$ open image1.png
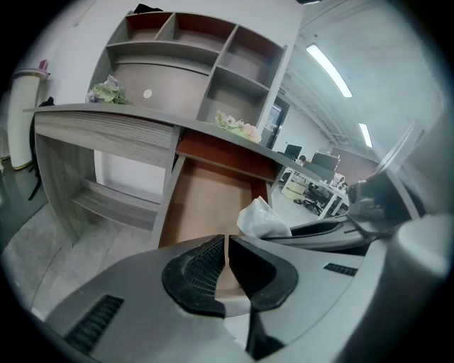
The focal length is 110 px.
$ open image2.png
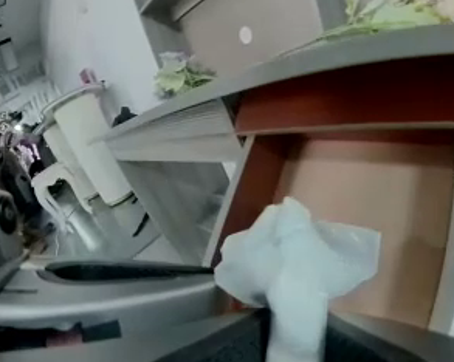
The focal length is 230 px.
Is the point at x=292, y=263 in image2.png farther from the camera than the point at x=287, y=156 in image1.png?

no

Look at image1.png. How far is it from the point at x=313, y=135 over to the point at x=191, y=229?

517.5cm

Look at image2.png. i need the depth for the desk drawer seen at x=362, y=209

18.2cm

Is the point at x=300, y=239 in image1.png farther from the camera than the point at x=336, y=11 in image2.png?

no

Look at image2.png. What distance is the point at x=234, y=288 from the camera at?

11.4cm

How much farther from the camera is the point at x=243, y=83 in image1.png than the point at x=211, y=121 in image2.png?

12.4cm

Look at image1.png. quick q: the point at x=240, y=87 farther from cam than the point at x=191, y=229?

yes

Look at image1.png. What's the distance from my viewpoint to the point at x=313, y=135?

344.4cm

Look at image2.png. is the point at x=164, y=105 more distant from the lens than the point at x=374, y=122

yes

